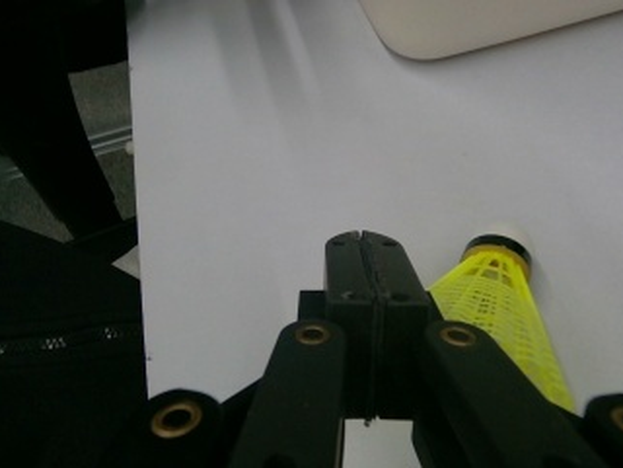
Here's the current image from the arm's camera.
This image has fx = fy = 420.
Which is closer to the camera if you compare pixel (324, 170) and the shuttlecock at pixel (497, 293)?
Pretty sure it's the shuttlecock at pixel (497, 293).

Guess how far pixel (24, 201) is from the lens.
I'd estimate 95.8 centimeters.

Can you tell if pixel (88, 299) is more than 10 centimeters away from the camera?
yes

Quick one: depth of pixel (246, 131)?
About 24.3 centimeters.

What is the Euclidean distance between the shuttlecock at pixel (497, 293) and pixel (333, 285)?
Approximately 8.5 centimeters.

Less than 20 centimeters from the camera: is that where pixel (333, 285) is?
yes

